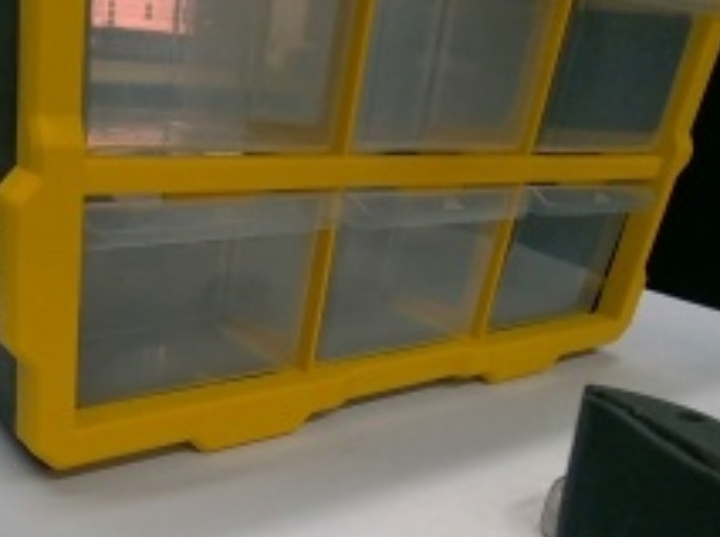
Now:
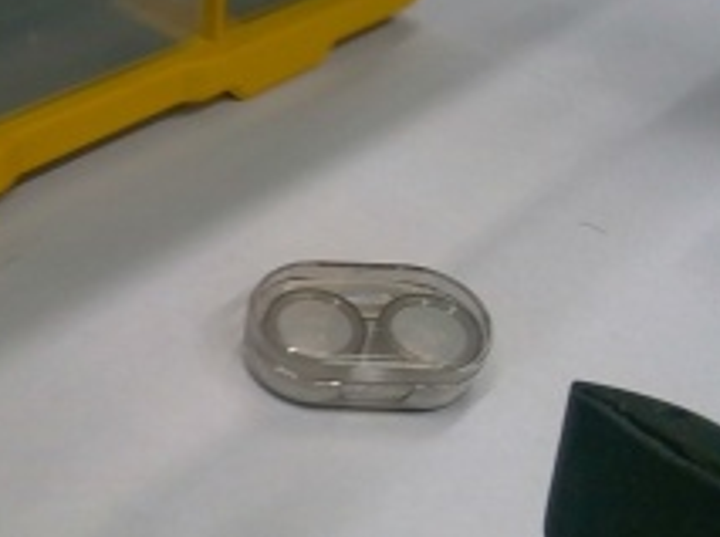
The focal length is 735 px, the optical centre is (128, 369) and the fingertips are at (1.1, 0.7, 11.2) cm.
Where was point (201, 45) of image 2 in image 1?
[467, 340]
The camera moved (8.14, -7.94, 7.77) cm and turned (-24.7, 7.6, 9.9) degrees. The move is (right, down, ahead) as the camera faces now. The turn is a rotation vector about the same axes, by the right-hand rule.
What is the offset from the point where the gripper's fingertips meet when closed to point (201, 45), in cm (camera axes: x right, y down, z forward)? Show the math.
Same point in image 1: (467, 340)
Lens distortion: small
Corrected for the turn = (467, 340) rotated by (24.7, -7.6, -9.9) degrees = (351, -50)
Parallax in x = 351 - 201 = 150 px
Pixels from centre = 351 - 128 = 223 px
Depth = (focal length * move right - pixels from centre * move ahead) / parallax = (735 * 8.14 - 223 * 7.77) / 150 = (5982.9 - 1732.71) / 150 = 4250.19 / 150 = 28.3 cm
Right of the camera = (x - centre x) * depth / focal length = (201 - 128) * 28.3 / 735 = 2.8 cm
Down from the camera = (y - centre y) * depth / focal length = (45 - 369) * 28.3 / 735 = -12.5 cm
Offset = (right, down, depth) - fingertips = (2.8, -12.5, 28.3) - (1.1, 0.7, 11.2) = (1.7, -13.2, 17.1) cm
Would closing now pinch that exact spot? no
